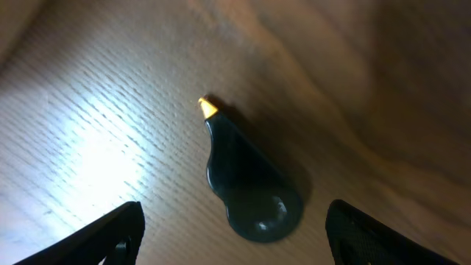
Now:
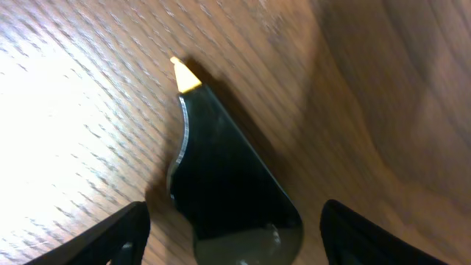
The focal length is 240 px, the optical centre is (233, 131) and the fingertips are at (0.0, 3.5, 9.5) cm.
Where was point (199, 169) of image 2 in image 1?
[222, 166]
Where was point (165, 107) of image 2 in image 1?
[199, 128]
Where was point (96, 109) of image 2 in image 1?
[160, 134]
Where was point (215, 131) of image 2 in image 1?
[230, 140]
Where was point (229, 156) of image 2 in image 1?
[241, 156]
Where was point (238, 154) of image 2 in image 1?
[247, 154]
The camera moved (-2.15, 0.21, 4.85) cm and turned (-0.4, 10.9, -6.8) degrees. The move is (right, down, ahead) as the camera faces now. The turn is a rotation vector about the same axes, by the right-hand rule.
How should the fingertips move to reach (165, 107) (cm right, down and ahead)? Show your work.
Match in image 1: (199, 128)
Lens distortion: small, but the parallax is too slight for a reliable depth
Estimated depth ≈ 9.4 cm
Right of the camera = (x − centre x) × depth ÷ focal length = (165 − 233) × 9.4 ÷ 240 = -2.7 cm
Down from the camera = (y − centre y) × depth ÷ focal length = (107 − 131) × 9.4 ÷ 240 = -0.9 cm
Offset = (right, down, depth) − fingertips = (-2.7, -0.9, 9.4) − (0.0, 3.5, 9.5) = (-2.7, -4.4, -0.1) cm
Would closing now pinch that exact spot? no
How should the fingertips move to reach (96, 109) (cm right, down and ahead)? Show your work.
Match in image 1: (160, 134)
Lens distortion: small
With the camera's turn undone = (160, 134) rotated by (0.4, -10.9, 6.8) degrees = (107, 120)
Shift in x = 107 − 96 = 11 px
Pixels from centre = 107 − 233 = -126 px
Depth = (focal length × move right − pixels from centre × move ahead) ÷ shift = (240 × (-2.15) − (-126) × 4.85) ÷ 11 = (-516 − (-611.1)) ÷ 11 = 95.1 ÷ 11 = 8.6 cm
Right of the camera = (x − centre x) × depth ÷ focal length = (96 − 233) × 8.6 ÷ 240 = -4.9 cm
Down from the camera = (y − centre y) × depth ÷ focal length = (109 − 131) × 8.6 ÷ 240 = -0.8 cm
Offset = (right, down, depth) − fingertips = (-4.9, -0.8, 8.6) − (0.0, 3.5, 9.5) = (-4.9, -4.3, -0.9) cm
Would closing now pinch that exact spot? no
